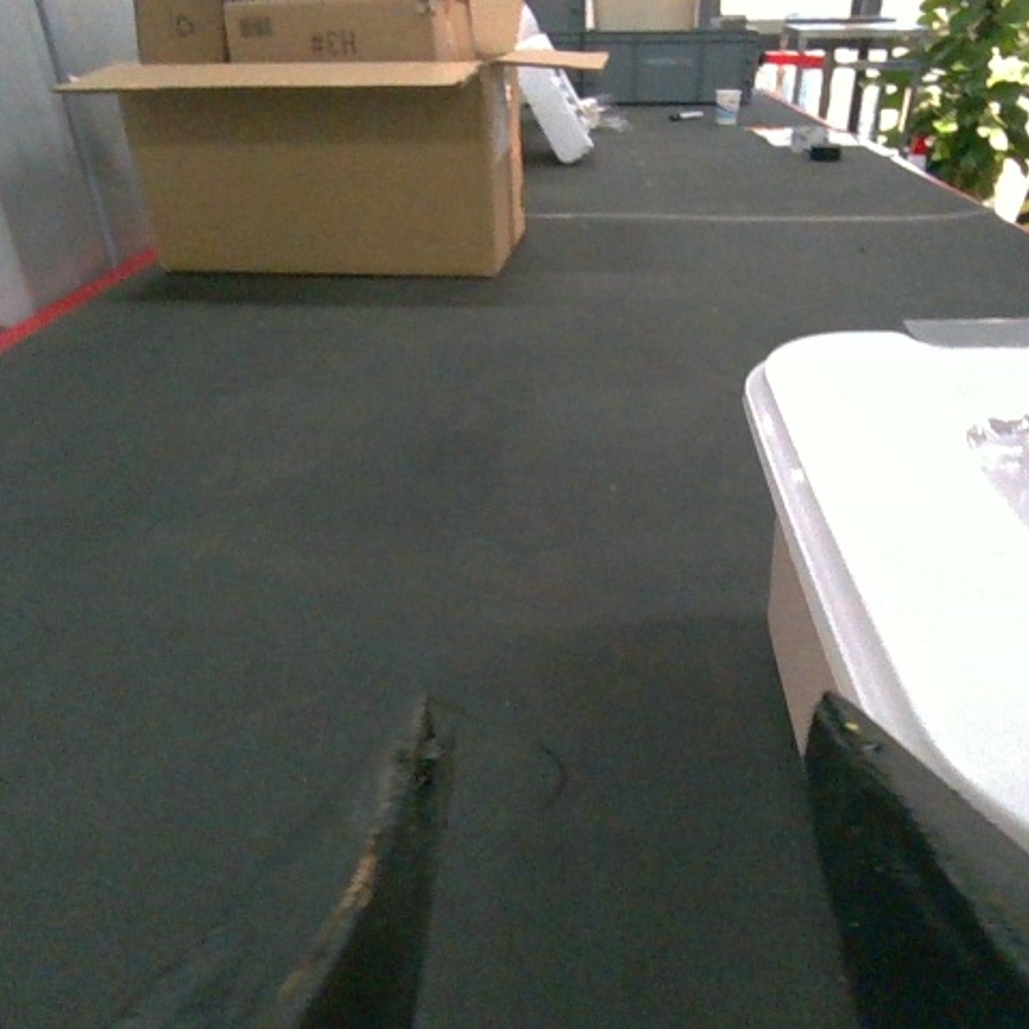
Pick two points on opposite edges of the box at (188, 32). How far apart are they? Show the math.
True size ~ 10.6 cm
Edges: (138, 32), (224, 32)
Size in pixels = 224 - 138 = 86 px
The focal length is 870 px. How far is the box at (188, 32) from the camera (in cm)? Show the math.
Depth = focal length * true size / size in pixels = 870 * 10.6 / 86 = 107.2 cm
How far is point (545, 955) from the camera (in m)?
0.34
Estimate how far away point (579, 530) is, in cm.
59.9
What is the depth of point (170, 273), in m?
1.18
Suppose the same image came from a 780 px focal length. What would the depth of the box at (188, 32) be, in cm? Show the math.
Depth = focal length * true size / size in pixels = 780 * 10.6 / 86 = 96.1 cm
